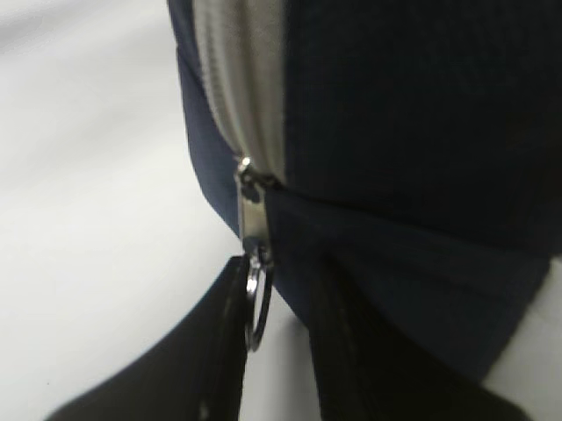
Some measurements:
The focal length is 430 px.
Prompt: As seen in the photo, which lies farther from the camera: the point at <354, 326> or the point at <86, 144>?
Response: the point at <86, 144>

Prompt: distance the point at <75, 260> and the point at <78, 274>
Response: 0.9 centimetres

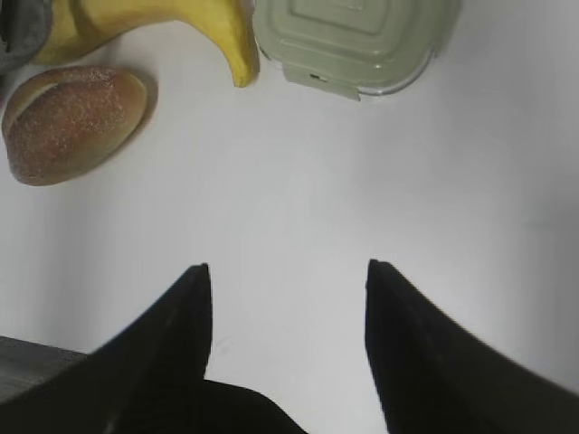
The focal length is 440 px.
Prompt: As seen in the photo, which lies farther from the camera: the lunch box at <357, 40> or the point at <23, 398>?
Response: the lunch box at <357, 40>

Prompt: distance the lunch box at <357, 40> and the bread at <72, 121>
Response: 18.7 centimetres

